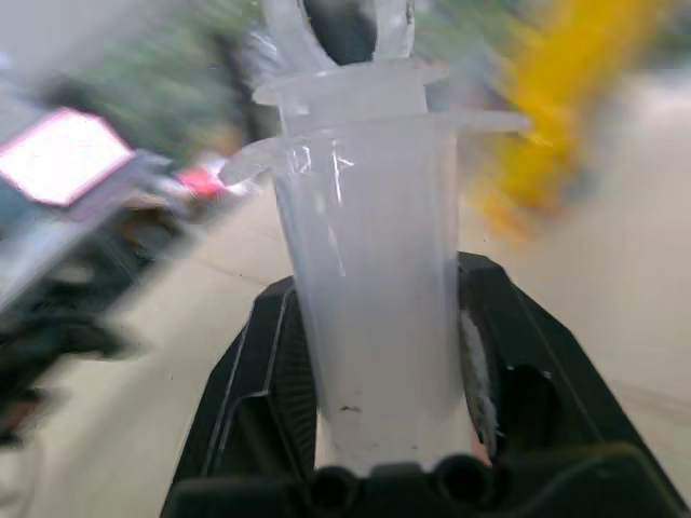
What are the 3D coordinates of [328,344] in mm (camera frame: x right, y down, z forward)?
(-2, 17, 82)

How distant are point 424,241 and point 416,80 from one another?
29mm

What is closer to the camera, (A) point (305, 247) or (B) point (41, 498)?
(A) point (305, 247)

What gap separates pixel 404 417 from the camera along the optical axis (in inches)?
3.34

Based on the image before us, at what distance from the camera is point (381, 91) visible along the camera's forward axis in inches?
2.96

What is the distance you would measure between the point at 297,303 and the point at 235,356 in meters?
0.020

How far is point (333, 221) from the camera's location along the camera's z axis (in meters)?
0.075

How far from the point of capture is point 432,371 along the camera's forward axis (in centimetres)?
8.3

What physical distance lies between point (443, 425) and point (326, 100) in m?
0.068

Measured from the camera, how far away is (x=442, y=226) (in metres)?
0.077

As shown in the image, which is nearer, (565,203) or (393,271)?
(393,271)

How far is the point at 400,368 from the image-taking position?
8.1 cm

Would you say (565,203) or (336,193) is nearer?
(336,193)

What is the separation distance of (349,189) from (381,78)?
0.021 meters

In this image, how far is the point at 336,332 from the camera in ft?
0.266

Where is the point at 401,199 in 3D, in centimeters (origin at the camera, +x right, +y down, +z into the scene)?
(1.1, -1.0, 7.3)

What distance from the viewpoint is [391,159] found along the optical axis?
72 mm

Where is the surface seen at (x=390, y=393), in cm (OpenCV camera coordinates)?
(1.0, 2.6, 8.3)

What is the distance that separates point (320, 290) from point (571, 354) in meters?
0.043

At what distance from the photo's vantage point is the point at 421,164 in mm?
73

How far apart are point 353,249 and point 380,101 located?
0.027 meters
